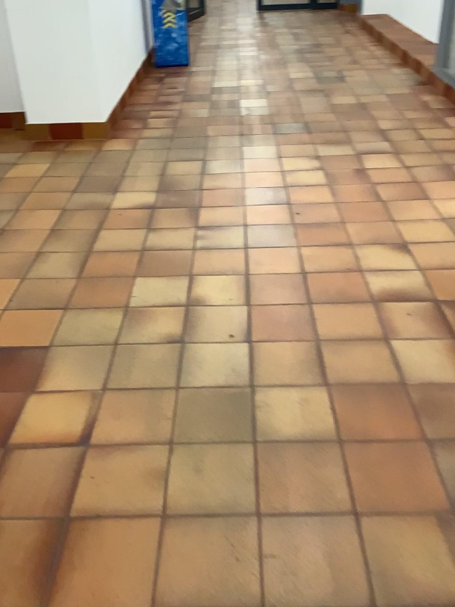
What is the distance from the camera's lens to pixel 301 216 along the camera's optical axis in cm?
317

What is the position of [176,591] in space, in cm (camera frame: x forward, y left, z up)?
(145, 12, -66)

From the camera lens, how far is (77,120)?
4.31 m

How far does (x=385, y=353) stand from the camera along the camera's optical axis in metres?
2.18

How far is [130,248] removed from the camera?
2930mm

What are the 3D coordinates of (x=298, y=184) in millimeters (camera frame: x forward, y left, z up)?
(3536, -408, 682)

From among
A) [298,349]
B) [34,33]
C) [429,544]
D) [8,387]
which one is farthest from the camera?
[34,33]

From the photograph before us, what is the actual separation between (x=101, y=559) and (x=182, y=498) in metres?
0.26

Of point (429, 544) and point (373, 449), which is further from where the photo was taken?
point (373, 449)

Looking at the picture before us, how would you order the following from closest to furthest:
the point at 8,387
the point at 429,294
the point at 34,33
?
the point at 8,387
the point at 429,294
the point at 34,33

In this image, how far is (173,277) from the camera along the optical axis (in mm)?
2687

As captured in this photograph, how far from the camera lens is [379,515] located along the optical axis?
63.5 inches

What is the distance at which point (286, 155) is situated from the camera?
396cm

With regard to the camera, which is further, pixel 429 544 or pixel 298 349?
pixel 298 349

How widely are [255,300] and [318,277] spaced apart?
0.32 meters

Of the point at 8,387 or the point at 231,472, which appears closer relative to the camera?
the point at 231,472

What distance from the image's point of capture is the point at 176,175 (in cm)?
372

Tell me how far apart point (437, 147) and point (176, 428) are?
9.88 ft

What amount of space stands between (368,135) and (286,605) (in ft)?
11.5

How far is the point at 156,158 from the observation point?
3.98m

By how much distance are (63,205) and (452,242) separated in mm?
2036

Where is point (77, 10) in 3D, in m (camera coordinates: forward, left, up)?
(3.94, 0.97, 1.91)

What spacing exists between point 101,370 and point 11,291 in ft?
2.36
